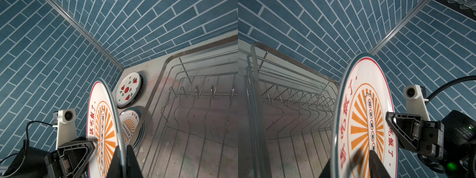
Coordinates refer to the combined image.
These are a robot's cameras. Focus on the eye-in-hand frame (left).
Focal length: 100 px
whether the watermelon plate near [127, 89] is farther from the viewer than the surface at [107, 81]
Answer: no
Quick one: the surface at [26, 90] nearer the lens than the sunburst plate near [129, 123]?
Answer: no
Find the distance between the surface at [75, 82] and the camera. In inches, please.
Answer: about 29.6 inches
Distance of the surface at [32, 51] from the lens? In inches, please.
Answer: about 25.1 inches
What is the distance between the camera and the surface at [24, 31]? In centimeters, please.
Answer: about 62.5 centimeters
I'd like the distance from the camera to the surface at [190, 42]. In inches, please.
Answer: about 18.2 inches
